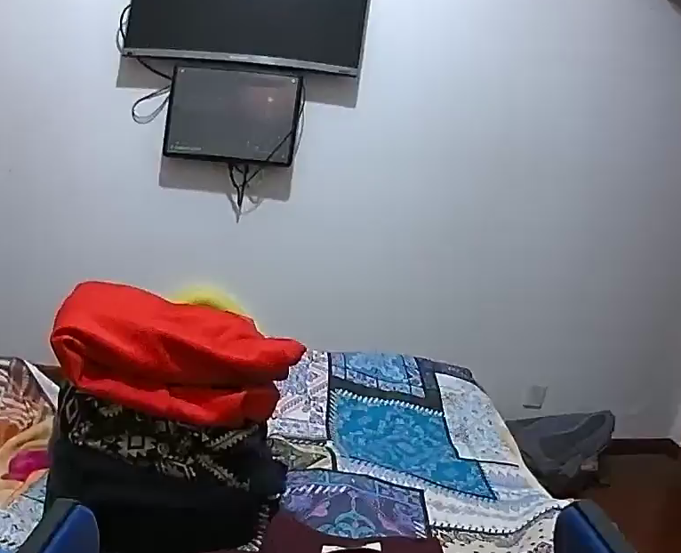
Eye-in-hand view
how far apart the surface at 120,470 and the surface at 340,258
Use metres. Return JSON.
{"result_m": 1.36}
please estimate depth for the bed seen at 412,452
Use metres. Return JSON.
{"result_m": 0.86}
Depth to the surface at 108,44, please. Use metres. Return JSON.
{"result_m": 1.53}
